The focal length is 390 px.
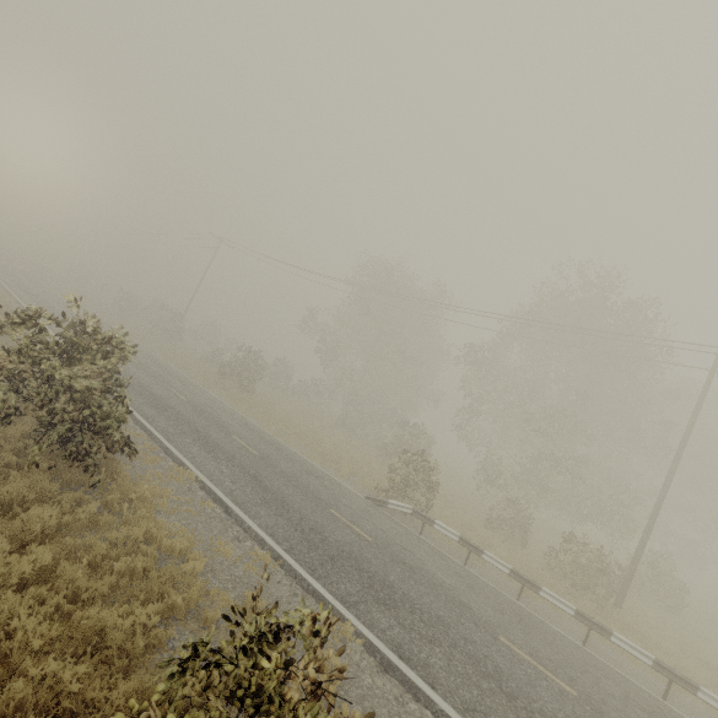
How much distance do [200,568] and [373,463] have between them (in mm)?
16858

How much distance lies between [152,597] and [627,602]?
2239 centimetres

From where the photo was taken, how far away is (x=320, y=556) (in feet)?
32.3

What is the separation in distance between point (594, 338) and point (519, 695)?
2182 cm

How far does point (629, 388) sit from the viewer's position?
2638 cm

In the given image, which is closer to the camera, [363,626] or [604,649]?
[363,626]

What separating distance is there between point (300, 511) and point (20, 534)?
6.94m

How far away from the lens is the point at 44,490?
7.81 meters

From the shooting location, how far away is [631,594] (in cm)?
2025

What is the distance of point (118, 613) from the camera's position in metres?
5.79

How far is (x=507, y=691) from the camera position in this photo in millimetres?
7773

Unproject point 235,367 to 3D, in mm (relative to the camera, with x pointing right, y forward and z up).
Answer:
(-9159, 28961, -651)

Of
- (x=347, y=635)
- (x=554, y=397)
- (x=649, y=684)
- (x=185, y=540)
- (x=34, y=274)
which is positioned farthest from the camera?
(x=34, y=274)

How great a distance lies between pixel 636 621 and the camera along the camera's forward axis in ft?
51.6

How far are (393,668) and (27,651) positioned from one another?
5671 mm

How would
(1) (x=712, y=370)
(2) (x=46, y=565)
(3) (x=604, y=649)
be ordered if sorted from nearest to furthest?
(2) (x=46, y=565), (3) (x=604, y=649), (1) (x=712, y=370)

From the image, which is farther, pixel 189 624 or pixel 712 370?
pixel 712 370

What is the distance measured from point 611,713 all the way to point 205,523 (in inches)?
390

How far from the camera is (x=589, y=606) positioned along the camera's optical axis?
46.9 ft

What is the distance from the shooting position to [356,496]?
1618cm

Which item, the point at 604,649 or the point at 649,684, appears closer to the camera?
the point at 649,684

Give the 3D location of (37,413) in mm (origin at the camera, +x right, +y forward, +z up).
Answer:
(-6488, 7898, -1094)
